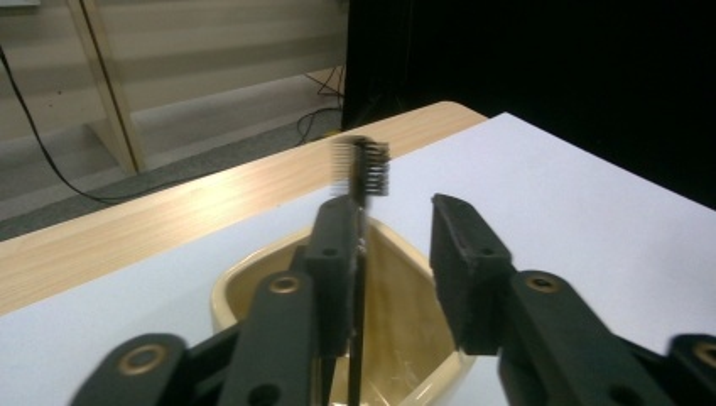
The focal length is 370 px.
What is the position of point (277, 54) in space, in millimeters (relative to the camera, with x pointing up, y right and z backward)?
(604, -325, -1497)

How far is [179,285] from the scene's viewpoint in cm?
25.4

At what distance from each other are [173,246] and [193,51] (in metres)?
1.18

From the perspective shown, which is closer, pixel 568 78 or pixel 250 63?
pixel 568 78

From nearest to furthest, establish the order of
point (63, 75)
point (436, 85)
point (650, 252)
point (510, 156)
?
point (650, 252)
point (510, 156)
point (63, 75)
point (436, 85)

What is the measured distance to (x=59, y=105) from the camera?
3.482ft

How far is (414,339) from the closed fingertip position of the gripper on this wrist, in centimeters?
8.5

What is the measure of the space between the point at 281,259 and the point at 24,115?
4.153 ft

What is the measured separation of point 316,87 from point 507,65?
117.5cm

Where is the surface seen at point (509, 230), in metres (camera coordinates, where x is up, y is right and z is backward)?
(-0.027, 0.143, -0.344)

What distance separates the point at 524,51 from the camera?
100.8cm

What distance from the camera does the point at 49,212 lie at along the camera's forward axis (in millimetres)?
1172

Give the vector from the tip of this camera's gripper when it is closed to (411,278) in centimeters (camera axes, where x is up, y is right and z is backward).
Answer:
(-2.6, 1.3, -4.6)

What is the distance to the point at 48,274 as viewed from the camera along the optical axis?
0.27m

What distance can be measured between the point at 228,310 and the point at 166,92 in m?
1.36

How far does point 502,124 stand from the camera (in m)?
0.52

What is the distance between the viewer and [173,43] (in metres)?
1.20

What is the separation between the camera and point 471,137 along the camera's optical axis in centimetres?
47.7

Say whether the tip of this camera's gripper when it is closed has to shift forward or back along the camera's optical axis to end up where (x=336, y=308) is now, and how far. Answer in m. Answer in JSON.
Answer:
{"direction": "back", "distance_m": 0.037}

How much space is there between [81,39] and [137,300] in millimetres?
1124

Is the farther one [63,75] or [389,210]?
[63,75]

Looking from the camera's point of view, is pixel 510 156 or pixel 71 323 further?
pixel 510 156

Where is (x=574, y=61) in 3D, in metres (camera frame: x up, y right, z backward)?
(0.354, 0.549, -0.914)

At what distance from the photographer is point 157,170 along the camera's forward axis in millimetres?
1405

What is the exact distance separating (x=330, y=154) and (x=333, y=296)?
1.240 feet

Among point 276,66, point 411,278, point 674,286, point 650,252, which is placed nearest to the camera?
point 411,278

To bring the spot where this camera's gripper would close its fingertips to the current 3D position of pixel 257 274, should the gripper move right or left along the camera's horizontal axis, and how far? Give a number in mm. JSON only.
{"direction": "left", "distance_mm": 50}
